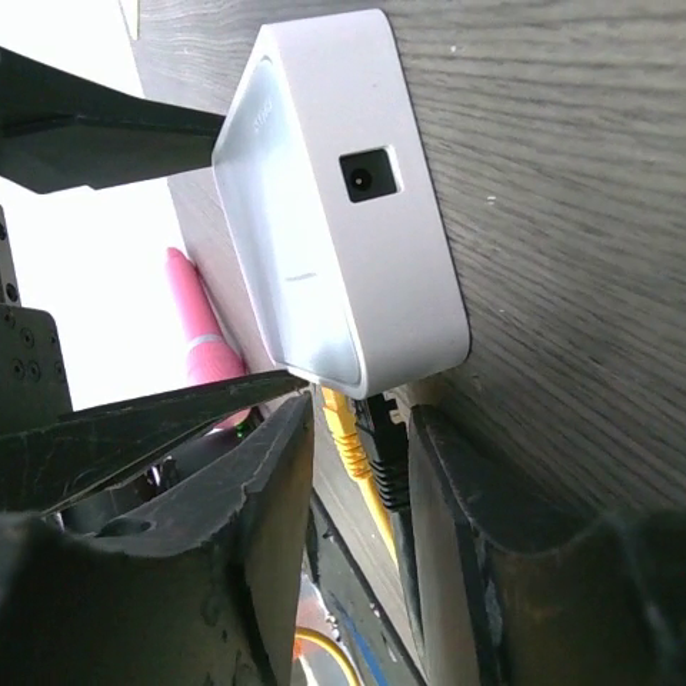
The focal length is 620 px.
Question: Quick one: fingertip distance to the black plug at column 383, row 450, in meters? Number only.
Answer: 0.014

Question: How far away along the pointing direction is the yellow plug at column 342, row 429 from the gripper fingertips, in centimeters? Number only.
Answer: 1.1

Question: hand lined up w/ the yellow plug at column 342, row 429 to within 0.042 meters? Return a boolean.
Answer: true

